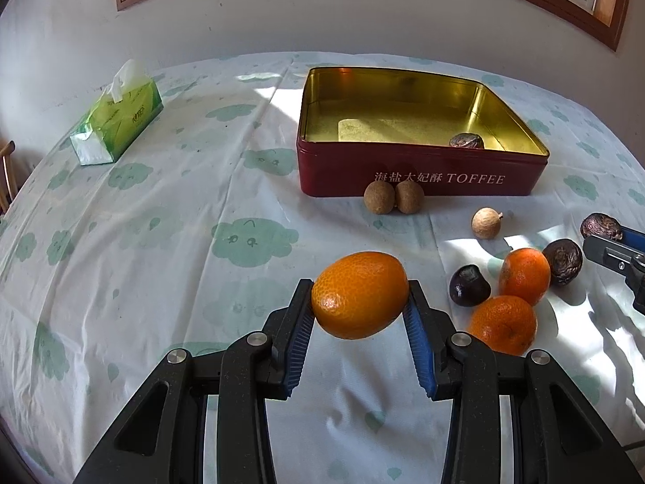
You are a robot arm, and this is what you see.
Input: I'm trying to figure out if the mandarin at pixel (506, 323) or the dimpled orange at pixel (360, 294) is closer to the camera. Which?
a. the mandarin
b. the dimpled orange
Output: b
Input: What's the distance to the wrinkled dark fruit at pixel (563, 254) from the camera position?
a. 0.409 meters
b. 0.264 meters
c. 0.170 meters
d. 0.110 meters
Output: c
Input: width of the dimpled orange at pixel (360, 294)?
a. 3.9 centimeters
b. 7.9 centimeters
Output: a
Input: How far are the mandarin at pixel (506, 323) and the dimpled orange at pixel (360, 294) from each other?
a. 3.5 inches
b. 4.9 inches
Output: a
